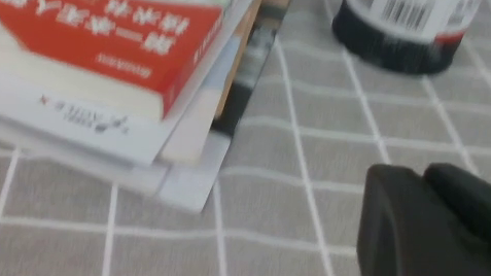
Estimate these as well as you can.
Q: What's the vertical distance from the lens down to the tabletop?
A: The camera is at 223 mm.
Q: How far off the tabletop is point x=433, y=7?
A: It's 49 mm up.
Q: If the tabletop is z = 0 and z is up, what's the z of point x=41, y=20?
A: Its height is 32 mm.
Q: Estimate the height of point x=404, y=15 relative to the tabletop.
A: Its height is 39 mm.
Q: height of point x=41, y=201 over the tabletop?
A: It's 0 mm up.
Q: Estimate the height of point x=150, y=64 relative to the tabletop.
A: It's 33 mm up.
